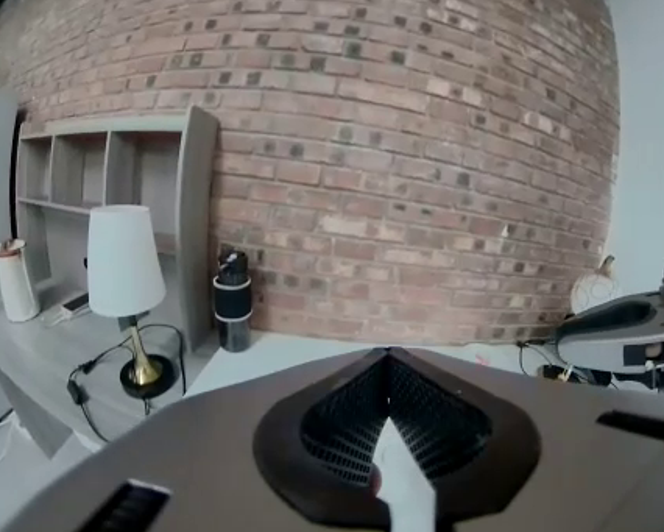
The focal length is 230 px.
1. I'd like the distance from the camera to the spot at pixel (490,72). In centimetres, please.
42.1 cm
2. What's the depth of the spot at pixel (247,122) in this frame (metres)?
0.539 m
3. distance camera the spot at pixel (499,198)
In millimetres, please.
530 mm
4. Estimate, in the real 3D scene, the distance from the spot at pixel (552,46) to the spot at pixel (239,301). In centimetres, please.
122.4 cm
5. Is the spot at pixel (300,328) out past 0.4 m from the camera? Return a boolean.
True
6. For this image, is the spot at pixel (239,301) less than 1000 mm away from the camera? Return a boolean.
True
